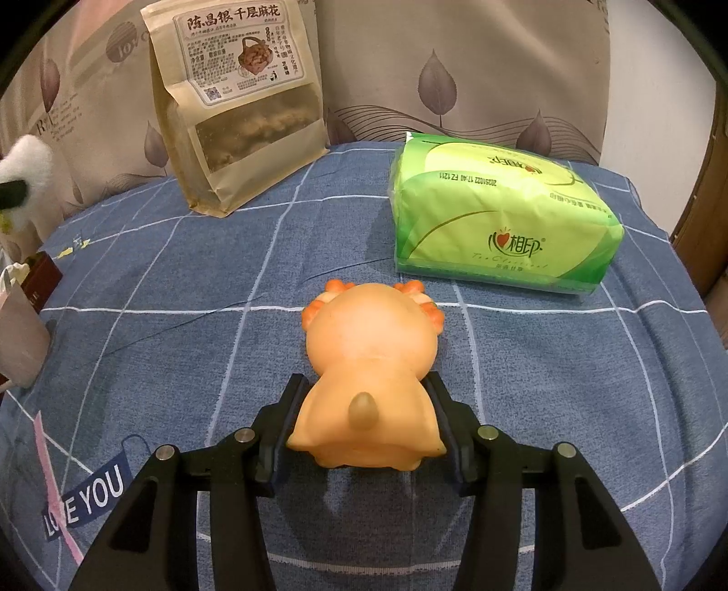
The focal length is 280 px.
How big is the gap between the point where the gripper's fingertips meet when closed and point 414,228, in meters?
0.081

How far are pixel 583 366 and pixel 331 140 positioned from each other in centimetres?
37.8

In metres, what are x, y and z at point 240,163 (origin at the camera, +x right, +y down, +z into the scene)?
(-0.113, -0.135, 0.218)

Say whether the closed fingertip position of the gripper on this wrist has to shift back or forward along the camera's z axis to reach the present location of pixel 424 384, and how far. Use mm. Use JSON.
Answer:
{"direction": "back", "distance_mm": 31}

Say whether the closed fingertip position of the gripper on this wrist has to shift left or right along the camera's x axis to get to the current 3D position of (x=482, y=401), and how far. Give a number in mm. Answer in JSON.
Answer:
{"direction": "right", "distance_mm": 53}

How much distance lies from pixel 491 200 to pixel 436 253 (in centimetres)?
4.1

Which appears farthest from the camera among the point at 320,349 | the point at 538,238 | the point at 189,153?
the point at 189,153

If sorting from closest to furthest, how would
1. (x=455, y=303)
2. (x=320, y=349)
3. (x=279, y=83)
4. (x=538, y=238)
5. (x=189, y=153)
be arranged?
(x=320, y=349) < (x=538, y=238) < (x=455, y=303) < (x=189, y=153) < (x=279, y=83)

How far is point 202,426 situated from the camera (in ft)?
0.363

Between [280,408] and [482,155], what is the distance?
0.513 feet

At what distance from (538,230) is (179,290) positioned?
0.752 ft

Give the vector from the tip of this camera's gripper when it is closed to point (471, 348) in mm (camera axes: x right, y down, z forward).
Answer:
(53, -17, 3)

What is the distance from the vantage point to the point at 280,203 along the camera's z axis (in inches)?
9.19

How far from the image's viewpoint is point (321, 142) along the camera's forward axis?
29.9 cm

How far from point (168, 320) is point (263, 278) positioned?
7.4 centimetres

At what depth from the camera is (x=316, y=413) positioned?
7.8 cm

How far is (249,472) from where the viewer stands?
0.062 metres

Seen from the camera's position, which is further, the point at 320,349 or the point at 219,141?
the point at 219,141

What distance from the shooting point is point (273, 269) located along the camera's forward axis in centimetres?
17.6

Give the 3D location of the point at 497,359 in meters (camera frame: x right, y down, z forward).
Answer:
(0.067, 0.025, 0.127)

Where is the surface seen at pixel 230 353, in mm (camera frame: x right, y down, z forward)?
(-70, 24, 137)

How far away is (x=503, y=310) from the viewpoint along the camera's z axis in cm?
14.5

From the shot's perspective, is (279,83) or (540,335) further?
(279,83)

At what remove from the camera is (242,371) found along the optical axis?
5.11 inches

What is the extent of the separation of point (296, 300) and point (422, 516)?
0.417 ft

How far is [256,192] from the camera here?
0.817 feet

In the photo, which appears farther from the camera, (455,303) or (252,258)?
(252,258)
